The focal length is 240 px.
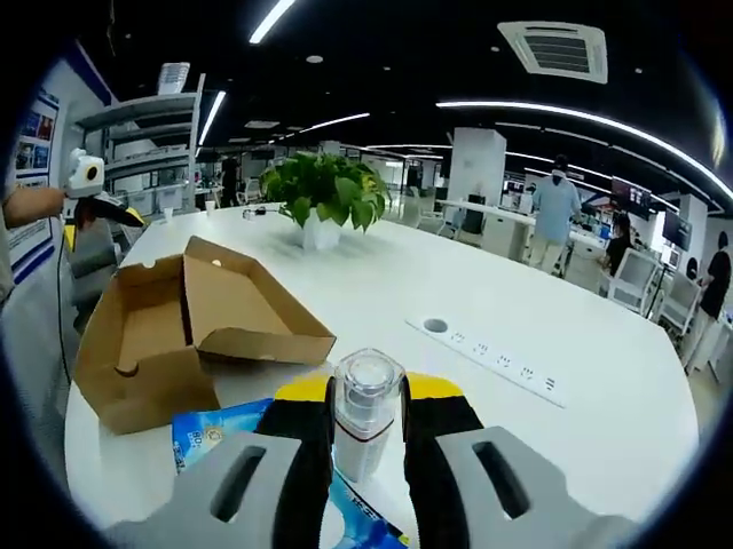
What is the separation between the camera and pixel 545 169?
4462mm

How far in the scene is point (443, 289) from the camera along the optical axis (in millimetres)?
519

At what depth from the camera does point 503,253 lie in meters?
2.699

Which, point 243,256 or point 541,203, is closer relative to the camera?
point 243,256

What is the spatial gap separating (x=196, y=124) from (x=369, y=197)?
2199 mm

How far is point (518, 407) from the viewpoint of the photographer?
21.7cm

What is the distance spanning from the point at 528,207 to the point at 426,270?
196.17 inches

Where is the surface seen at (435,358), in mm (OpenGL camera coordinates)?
(94, -122, -309)

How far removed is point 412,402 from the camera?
8.1 cm

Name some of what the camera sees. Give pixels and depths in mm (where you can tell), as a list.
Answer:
- blue wipes pack (218, 430): 133 mm
- small clear spray bottle (365, 412)
- white desk (481, 297): 491 mm

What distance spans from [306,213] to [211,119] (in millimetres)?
5584

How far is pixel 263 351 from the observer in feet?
0.677

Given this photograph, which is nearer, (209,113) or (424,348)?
(424,348)

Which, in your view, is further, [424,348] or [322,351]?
[424,348]

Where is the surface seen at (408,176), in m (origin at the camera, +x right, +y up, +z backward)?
(0.953, 2.223, -5.373)

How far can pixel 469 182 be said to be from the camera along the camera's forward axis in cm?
483.7

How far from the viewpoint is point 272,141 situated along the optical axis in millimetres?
5102

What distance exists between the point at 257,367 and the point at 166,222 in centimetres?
136.5
